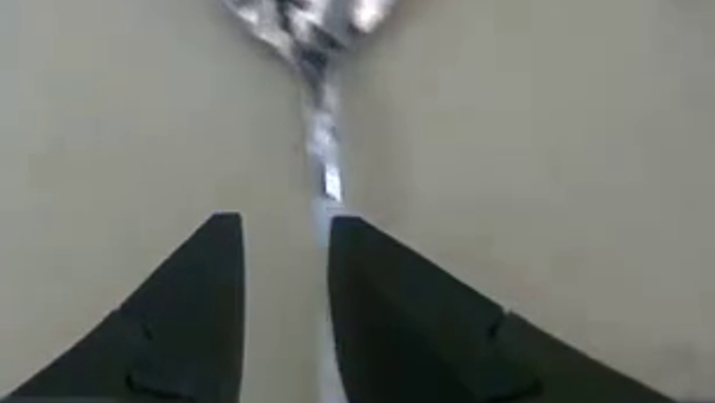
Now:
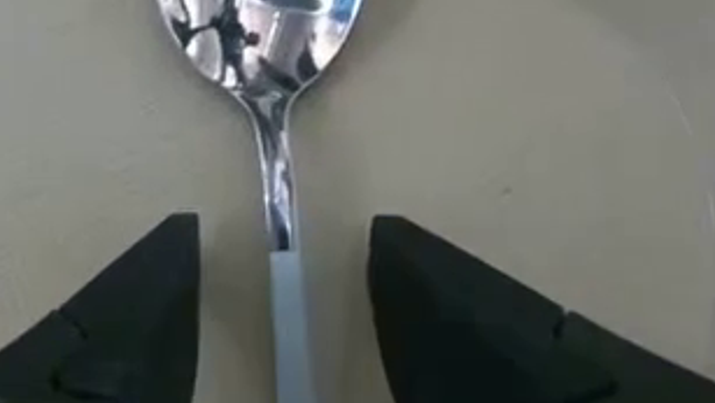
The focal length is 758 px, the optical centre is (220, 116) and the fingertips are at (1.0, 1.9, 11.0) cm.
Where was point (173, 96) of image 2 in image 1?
[227, 60]
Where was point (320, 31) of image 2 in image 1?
out of view
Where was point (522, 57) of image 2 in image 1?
[562, 28]
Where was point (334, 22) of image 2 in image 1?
out of view
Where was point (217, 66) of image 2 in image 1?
[271, 30]
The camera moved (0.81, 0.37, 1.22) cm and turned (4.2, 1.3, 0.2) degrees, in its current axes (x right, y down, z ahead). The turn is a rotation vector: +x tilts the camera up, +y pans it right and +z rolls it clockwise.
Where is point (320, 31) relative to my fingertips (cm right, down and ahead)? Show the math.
Same point in image 1: out of view, so can't triangulate
Estimated depth: about 10.6 cm
Right of the camera = (x - centre x) * depth / focal length = (320 - 220) * 10.6 / 758 = 1.4 cm
Down from the camera = (y - centre y) * depth / focal length = (31 - 116) * 10.6 / 758 = -1.2 cm
From the fingertips = (right, down, depth) - fingertips = (1.4, -1.2, 10.6) - (1.0, 1.9, 11.0) = (0.4, -3.1, -0.4) cm
Is that point where the fingertips would close? no
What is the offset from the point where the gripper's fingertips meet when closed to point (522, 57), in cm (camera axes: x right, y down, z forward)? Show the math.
Same point in image 1: (562, 28)
Lens distortion: small
With the camera's turn undone = (562, 28) rotated by (-4.2, -1.3, -0.2) degrees = (539, 83)
Disparity in y = 83 - 57 = 26 px
Pixels from centre = 83 - 116 = -33 px
Depth = (focal length * move down - pixels from centre * move ahead) / disparity = (758 * 0.37 - (-33) * 1.22) / 26 = (280.46 - (-40.26)) / 26 = 320.72 / 26 = 12.3 cm
Right of the camera = (x - centre x) * depth / focal length = (522 - 220) * 12.3 / 758 = 4.9 cm
Down from the camera = (y - centre y) * depth / focal length = (57 - 116) * 12.3 / 758 = -1.0 cm
From the fingertips = (right, down, depth) - fingertips = (4.9, -1.0, 12.3) - (1.0, 1.9, 11.0) = (3.9, -2.9, 1.3) cm
Is that point where the fingertips would close? no
